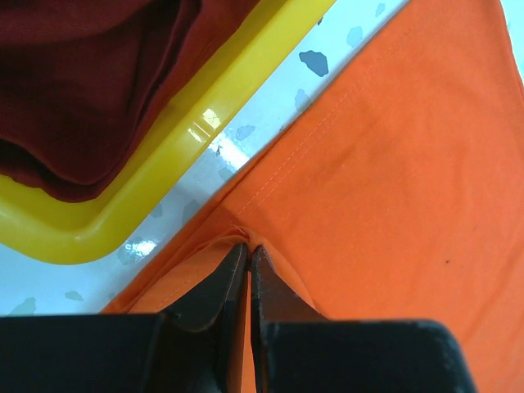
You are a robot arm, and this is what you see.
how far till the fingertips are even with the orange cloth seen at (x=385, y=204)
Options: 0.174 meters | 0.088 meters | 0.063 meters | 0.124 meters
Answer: 0.063 meters
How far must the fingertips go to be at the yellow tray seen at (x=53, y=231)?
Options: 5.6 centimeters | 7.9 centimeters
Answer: 7.9 centimeters
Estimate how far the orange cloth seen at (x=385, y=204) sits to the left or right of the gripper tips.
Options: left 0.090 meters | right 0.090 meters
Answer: right 0.090 meters
